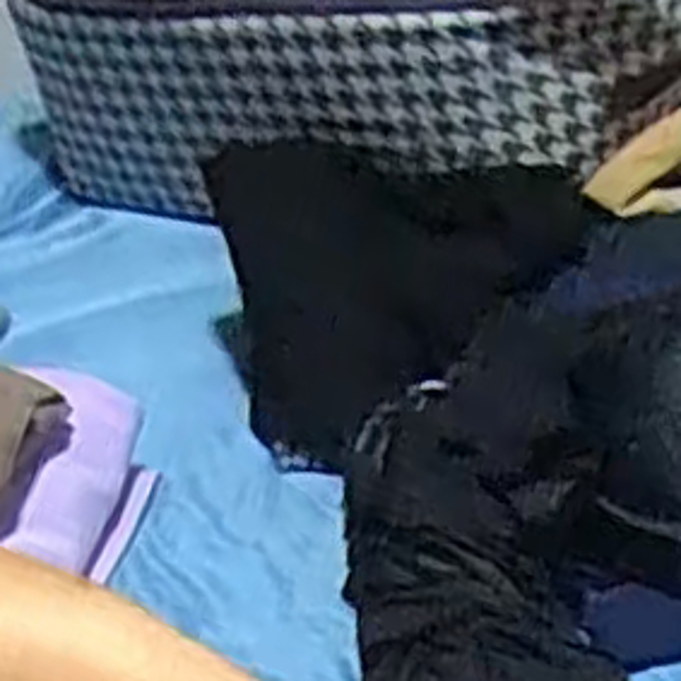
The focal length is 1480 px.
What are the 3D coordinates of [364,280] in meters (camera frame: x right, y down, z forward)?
(0.015, -0.036, 0.907)

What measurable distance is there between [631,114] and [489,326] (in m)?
0.202

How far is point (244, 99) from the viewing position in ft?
3.206

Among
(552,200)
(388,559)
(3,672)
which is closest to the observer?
(3,672)

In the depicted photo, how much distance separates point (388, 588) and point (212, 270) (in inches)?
14.84

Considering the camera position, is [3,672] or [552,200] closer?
[3,672]

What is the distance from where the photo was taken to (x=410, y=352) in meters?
0.865

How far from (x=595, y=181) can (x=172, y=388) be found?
0.302 meters

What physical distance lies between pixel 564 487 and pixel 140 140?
48.1 cm

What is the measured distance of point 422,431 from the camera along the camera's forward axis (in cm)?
79.3

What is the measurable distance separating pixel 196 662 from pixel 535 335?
1.632ft

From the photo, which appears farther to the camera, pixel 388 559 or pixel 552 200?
pixel 552 200

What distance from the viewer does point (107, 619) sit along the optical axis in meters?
0.361

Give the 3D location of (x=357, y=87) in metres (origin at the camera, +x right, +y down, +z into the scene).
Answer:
(0.011, -0.156, 0.934)

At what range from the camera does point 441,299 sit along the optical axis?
889 mm

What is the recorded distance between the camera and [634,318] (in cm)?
79.9

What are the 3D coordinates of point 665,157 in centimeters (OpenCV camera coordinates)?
(20.1, -11.3, 92.0)

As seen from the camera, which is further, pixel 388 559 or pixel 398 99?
pixel 398 99

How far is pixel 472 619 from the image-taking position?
0.685 meters

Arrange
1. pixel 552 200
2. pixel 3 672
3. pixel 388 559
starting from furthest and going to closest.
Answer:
pixel 552 200 → pixel 388 559 → pixel 3 672

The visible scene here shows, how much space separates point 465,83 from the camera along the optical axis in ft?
2.959

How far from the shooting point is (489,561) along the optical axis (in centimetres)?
70.8

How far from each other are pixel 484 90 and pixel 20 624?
612 mm
